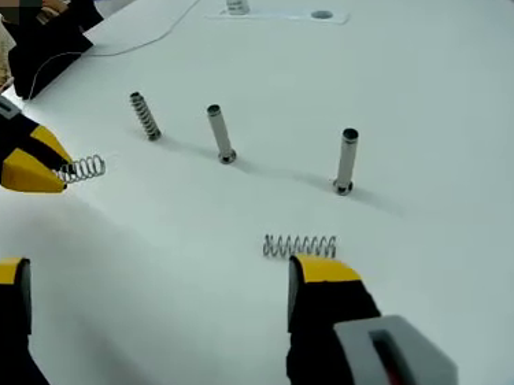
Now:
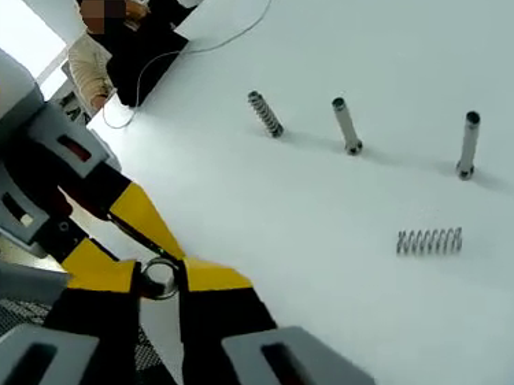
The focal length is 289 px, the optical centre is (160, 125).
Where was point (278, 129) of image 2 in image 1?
[156, 133]
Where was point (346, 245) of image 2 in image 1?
[209, 246]
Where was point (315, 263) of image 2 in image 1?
[177, 261]
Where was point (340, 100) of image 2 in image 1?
[216, 107]
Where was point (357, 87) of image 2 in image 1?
[240, 104]
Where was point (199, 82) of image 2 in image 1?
[92, 84]
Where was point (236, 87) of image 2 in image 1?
[125, 91]
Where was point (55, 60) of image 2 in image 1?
out of view
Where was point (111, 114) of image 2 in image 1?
hidden
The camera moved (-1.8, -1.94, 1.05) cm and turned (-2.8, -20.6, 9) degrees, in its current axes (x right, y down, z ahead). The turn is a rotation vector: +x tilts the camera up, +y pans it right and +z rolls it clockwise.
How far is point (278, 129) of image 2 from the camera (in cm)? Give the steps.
Same point in image 1: (156, 133)
Lens distortion: too large to triangulate
Depth ≈ 29.3 cm
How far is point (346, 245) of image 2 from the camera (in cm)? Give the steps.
Same point in image 1: (209, 246)
Lens distortion: too large to triangulate
Depth ≈ 16.8 cm
